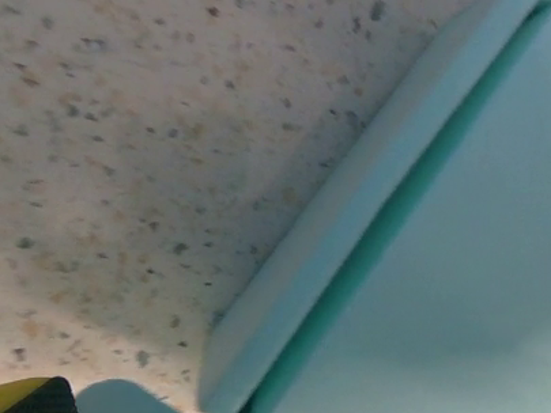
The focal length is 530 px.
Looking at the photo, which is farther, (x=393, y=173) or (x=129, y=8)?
(x=129, y=8)

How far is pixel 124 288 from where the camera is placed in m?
0.130

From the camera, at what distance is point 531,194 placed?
10.0 cm

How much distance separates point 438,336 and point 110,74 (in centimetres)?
9.3

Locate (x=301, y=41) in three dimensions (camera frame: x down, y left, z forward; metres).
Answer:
(-0.041, -0.007, 0.131)

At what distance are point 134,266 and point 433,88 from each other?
8.0 cm

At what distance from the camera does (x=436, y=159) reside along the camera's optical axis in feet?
0.322

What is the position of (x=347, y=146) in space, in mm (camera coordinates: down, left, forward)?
(-16, -19, 136)

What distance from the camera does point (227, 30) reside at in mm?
128

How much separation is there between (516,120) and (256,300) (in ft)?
0.214

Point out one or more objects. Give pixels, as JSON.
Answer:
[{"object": "doubled-over side wall", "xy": [357, 222]}]

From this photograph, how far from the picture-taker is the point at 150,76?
0.127 meters

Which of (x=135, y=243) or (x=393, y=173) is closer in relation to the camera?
(x=393, y=173)

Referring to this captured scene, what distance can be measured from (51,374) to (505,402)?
10.3cm

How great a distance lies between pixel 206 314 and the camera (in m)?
0.134

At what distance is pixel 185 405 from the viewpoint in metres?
0.135

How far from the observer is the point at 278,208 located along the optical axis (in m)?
0.134
